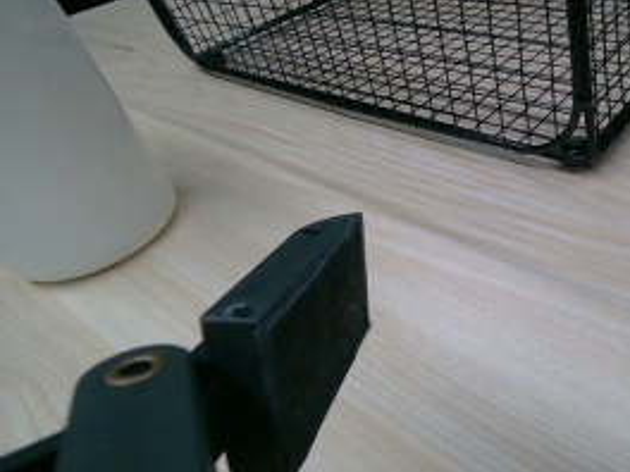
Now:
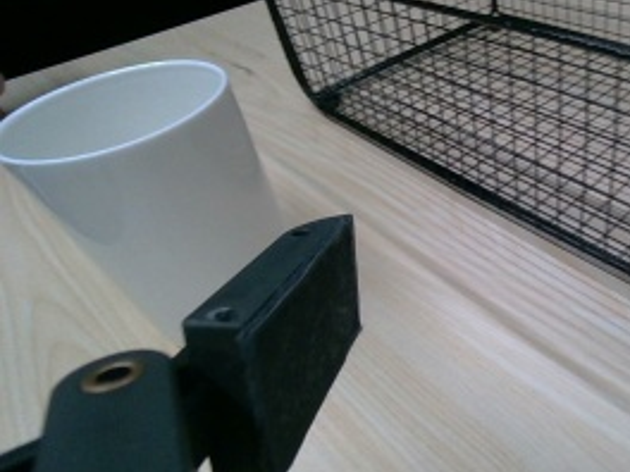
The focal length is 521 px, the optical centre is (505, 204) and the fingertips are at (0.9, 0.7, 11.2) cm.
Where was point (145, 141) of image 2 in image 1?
out of view
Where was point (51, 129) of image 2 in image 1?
out of view
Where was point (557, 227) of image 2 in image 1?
[435, 121]
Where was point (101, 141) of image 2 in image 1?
out of view
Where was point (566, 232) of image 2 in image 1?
[444, 123]
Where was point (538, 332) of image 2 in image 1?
[417, 212]
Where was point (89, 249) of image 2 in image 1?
out of view
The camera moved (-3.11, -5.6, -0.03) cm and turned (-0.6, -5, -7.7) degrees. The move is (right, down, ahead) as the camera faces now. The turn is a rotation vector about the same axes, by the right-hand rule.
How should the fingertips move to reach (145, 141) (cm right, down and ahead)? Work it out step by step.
Match in image 1: out of view, so can't triangulate
Depth ≈ 15.7 cm
Right of the camera ≈ -11.0 cm
Down from the camera ≈ -1.9 cm
Offset = (right, down, depth) - fingertips = (-11.0, -1.9, 15.7) - (0.9, 0.7, 11.2) = (-11.9, -2.6, 4.5) cm
Between the fingers? no
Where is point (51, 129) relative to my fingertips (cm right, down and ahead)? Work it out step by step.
Match in image 1: out of view, so can't triangulate
Depth ≈ 19.0 cm
Right of the camera ≈ -16.7 cm
Down from the camera ≈ -2.8 cm
Offset = (right, down, depth) - fingertips = (-16.7, -2.8, 19.0) - (0.9, 0.7, 11.2) = (-17.6, -3.5, 7.8) cm
Between the fingers? no
